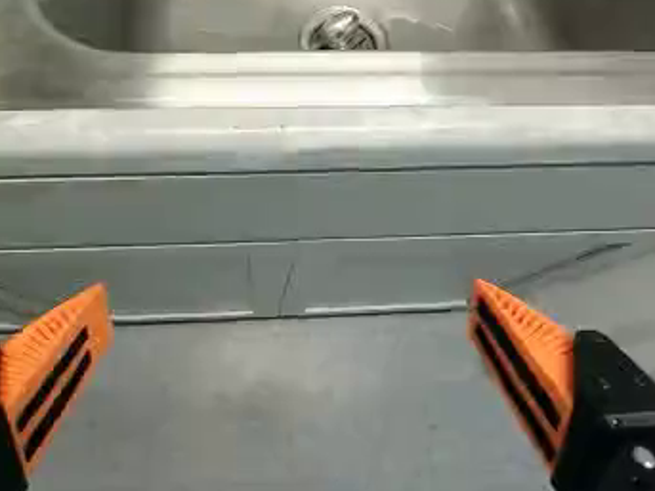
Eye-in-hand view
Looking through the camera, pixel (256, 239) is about 0.463 m away.
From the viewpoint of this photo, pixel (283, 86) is 0.281 m away.
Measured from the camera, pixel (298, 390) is 1.080 m away.
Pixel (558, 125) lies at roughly 0.300 m from the camera.
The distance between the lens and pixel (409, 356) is 1.143 m.
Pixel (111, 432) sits 0.990 m from the camera.
